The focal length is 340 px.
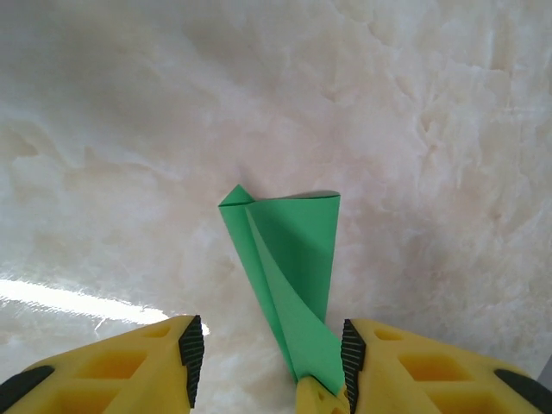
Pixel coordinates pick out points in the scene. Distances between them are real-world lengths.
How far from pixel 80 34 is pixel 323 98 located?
116 mm

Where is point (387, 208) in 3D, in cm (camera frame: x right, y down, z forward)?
(8.2, -0.1, 23.8)

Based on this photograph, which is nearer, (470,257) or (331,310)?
(331,310)

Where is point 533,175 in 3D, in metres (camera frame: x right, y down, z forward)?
(0.260, -0.034, 0.331)

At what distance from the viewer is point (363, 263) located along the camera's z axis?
24.3 cm

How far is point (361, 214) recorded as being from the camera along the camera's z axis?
227mm

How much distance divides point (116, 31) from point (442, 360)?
15.1cm

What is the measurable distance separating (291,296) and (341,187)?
0.240 ft

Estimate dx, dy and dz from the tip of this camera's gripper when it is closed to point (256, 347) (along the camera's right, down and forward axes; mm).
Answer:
(-10, 54, 123)

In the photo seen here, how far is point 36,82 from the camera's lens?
4.83 inches

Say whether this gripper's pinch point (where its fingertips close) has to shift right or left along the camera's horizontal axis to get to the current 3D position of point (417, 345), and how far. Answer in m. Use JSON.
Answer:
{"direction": "right", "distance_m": 0.031}

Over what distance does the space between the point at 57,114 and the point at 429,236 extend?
0.859ft

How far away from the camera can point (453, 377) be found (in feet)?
0.216

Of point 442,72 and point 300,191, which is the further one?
point 442,72

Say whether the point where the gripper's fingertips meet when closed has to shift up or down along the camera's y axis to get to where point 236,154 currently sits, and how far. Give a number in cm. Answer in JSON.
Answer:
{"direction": "up", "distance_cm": 6.2}

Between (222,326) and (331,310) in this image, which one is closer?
(222,326)

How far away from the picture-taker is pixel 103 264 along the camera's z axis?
0.505 feet

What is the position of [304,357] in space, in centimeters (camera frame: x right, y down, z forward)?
(2.2, 9.6, 21.9)

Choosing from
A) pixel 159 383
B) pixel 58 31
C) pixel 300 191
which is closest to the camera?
pixel 159 383

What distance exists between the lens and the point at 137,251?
160mm

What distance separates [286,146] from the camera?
18.3cm

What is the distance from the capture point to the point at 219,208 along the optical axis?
0.571ft

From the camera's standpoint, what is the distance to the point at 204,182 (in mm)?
166

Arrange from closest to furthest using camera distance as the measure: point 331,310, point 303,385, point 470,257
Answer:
1. point 303,385
2. point 331,310
3. point 470,257

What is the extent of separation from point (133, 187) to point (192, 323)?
0.087 metres

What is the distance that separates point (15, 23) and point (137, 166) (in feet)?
0.207

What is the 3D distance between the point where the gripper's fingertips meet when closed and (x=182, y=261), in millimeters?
92
